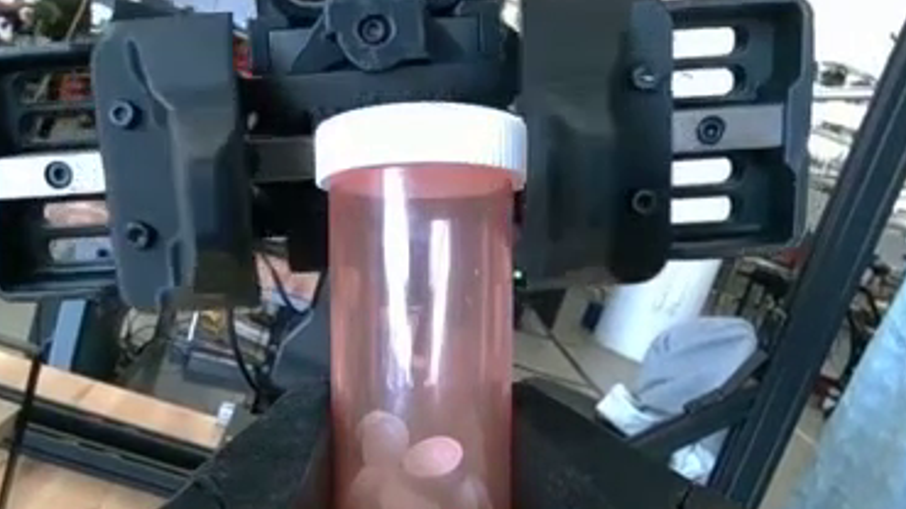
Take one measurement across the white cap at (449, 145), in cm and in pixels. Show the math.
Real span: about 2.6 cm
Edge pixels: (314, 145), (525, 145)
Apparent span = 525 - 314 = 211 px
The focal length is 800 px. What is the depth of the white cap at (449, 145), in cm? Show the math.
Depth = focal length * real span / apparent span = 800 * 2.6 / 211 = 9.9 cm
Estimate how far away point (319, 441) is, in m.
0.086
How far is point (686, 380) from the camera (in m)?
2.186
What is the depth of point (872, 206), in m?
0.574
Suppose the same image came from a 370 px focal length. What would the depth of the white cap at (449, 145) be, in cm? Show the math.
Depth = focal length * real span / apparent span = 370 * 2.6 / 211 = 4.6 cm
